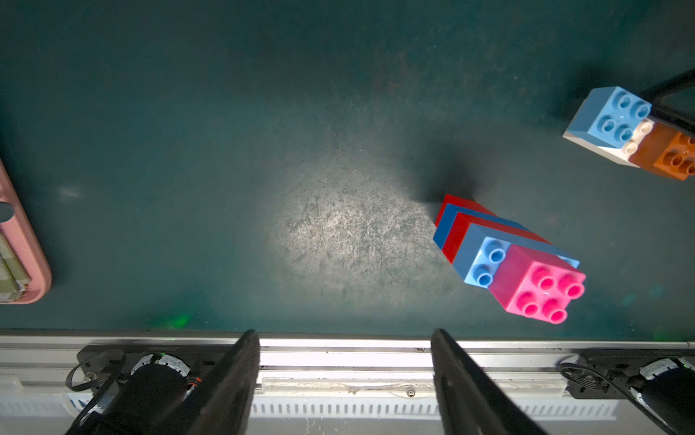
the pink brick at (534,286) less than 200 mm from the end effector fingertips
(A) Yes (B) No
(A)
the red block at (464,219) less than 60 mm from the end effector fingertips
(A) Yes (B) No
(B)
